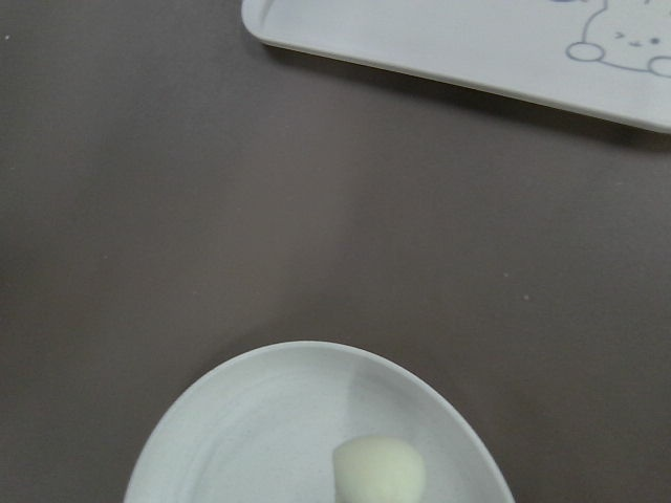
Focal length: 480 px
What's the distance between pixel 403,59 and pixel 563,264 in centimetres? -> 15.6 centimetres
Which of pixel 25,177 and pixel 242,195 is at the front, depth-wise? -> Pixel 242,195
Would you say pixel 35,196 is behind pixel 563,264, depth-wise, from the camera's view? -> Yes
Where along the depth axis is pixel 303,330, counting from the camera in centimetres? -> 27.7 centimetres
